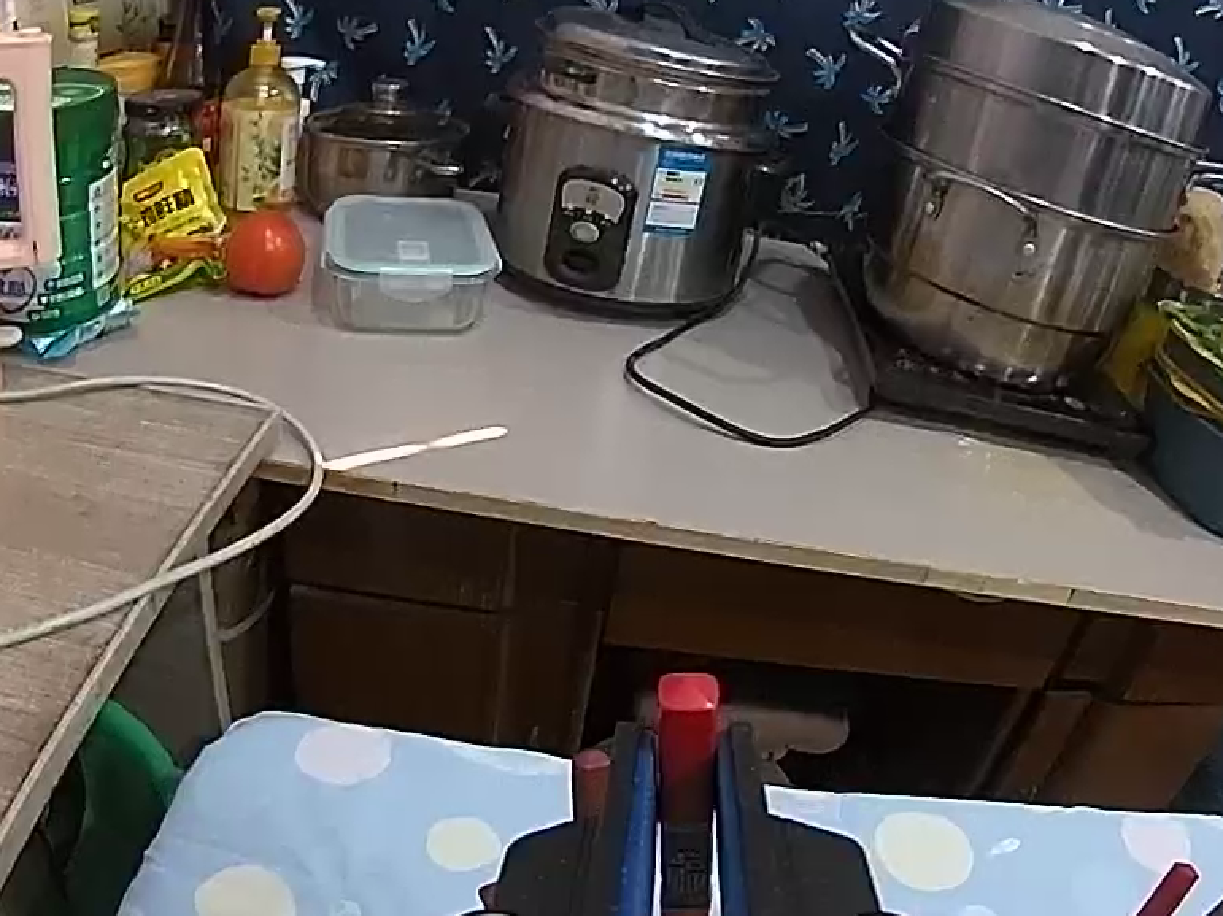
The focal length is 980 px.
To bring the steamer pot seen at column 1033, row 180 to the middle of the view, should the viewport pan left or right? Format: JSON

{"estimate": "right"}

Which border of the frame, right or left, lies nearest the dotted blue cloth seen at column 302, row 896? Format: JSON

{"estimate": "left"}

